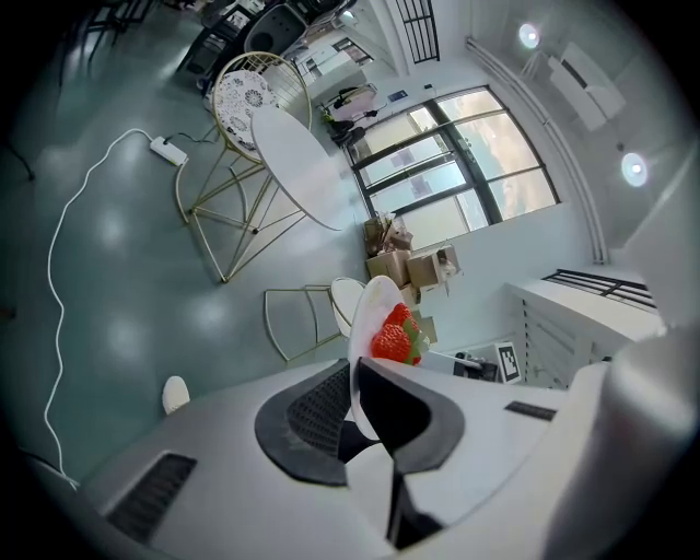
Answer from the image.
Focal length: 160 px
How far off is the point at (435,305) from whoever took this picture? Answer: About 3.30 m
Can you tell how far the table at (301,165) is from the camera? Answer: About 0.43 m
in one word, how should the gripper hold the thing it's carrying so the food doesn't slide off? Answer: level
How far off is the point at (373,273) from whoever took this picture? Answer: About 2.71 m
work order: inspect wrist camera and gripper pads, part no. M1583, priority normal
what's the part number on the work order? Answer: M1583
Please report the distance between the lens and the point at (284,362). Answer: About 0.91 m
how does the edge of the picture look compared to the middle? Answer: the edges are dark and strongly curved by the fisheye lens, while the middle is brighter.
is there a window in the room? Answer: yes, there is
